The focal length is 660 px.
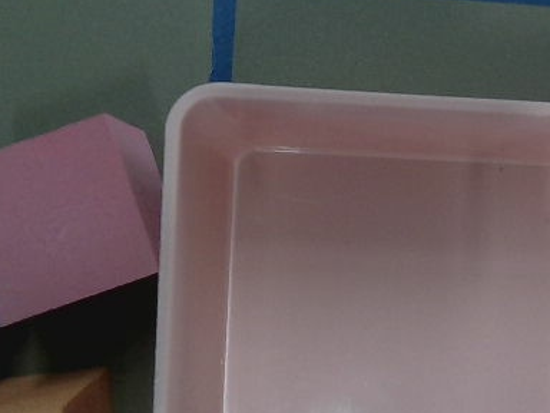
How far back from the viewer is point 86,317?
0.985 ft

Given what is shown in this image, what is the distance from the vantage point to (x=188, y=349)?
221mm

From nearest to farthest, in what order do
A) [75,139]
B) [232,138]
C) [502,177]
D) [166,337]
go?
[166,337] → [75,139] → [232,138] → [502,177]

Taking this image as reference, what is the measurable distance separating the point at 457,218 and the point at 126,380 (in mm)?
165

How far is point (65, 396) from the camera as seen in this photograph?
259mm

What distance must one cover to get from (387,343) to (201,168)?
0.123 metres

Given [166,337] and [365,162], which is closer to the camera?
[166,337]

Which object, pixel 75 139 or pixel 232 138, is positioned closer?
pixel 75 139

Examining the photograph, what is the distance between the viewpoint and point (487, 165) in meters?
0.292

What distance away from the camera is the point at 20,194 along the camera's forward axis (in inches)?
9.52

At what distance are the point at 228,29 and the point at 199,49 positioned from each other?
0.61 inches

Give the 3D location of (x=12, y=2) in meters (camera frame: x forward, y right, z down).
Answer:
(0.299, -0.114, -0.089)

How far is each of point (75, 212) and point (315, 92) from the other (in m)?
0.103

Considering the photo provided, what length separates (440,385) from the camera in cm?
29.4

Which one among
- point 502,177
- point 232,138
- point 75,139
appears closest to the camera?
point 75,139

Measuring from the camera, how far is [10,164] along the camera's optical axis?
24.2 centimetres

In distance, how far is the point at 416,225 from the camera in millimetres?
294

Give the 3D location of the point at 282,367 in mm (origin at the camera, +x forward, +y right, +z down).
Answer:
(297, 4, 72)

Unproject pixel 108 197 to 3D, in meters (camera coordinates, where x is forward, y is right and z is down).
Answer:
(0.241, -0.059, -0.003)

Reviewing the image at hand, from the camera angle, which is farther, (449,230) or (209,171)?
(449,230)

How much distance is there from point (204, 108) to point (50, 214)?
0.254 feet

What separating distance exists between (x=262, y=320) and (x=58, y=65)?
14.4cm

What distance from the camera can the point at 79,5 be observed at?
298 mm
